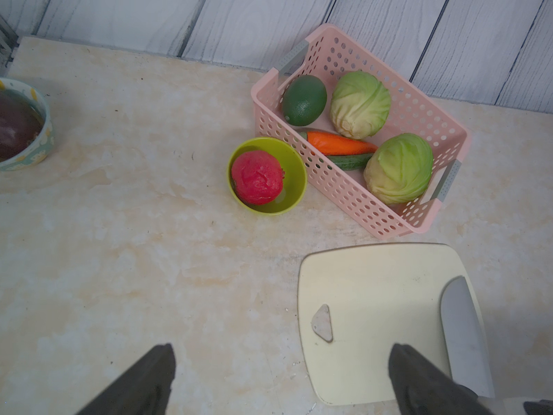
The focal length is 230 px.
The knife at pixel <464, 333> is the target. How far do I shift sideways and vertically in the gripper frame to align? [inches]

right 11.2 inches, down 8.4 inches

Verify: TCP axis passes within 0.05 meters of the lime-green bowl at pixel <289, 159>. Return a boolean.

true

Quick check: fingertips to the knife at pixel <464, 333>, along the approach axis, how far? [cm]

17.6 centimeters

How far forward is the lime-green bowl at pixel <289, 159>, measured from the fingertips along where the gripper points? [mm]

274 millimeters

